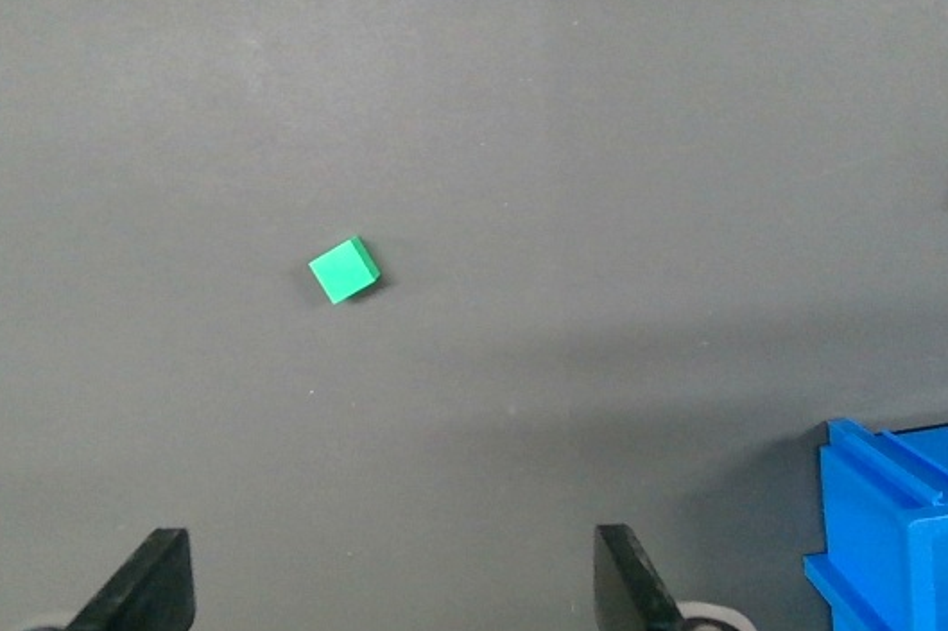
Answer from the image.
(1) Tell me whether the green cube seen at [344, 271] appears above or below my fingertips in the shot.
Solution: above
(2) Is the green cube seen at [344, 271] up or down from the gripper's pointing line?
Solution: up
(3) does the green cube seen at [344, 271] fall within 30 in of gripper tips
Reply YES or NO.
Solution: YES
